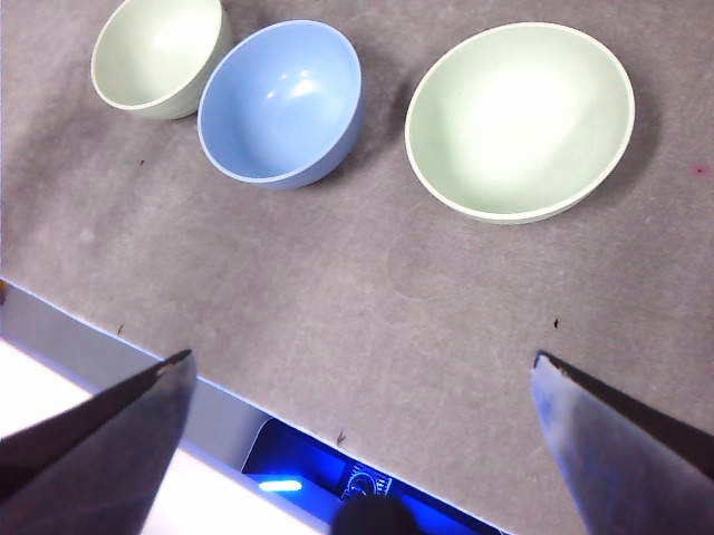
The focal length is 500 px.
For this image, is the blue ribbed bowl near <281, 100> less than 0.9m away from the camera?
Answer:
Yes.
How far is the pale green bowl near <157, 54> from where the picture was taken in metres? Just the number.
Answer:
0.493
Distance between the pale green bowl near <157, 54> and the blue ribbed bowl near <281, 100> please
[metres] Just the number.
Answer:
0.156
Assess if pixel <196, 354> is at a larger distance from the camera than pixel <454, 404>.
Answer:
Yes.
